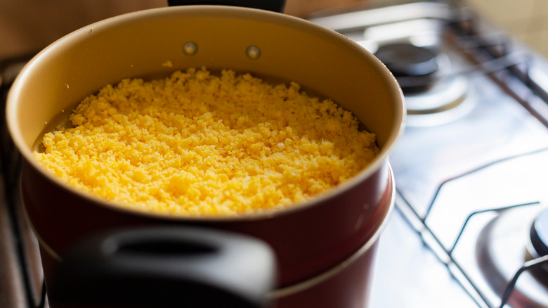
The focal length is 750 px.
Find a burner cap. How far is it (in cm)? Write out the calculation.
Location: (409, 65)
Opposite edges: (379, 47), (433, 79)
Size in the image = sqrt((433 - 379)^2 + (79 - 47)^2) = 63 px
True size ≈ 5.7 cm
Distance = focal length * true size / size in the image = 750 * 5.7 / 63 = 67.9 cm
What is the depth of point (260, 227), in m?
0.381
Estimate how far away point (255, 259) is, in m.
0.347
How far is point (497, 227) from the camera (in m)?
0.569
